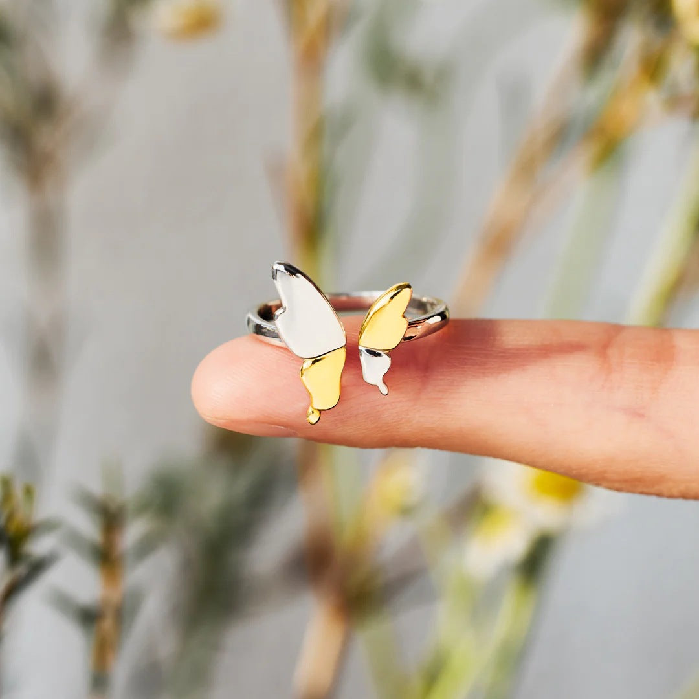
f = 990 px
Query: How wide does the silver butterfly wing @ (305, 314) measure (millimetres)?
Result: 6 millimeters
Query: I'd like the real length of the silver butterfly wing @ (305, 314), please. Give it in millimetres.
Result: 10 millimeters
Query: Checking: how far is the silver butterfly wing @ (305, 314) from the two-tone butterfly ring @ (328, 333) (millimetres)?
Result: 3 millimeters
Query: please estimate depth for the two-tone butterfly ring @ (328, 333)
Give it in millimetres.
Result: 99 millimeters
Query: Report the depth value at the silver butterfly wing @ (305, 314). Give it in millimetres.
Result: 97 millimeters
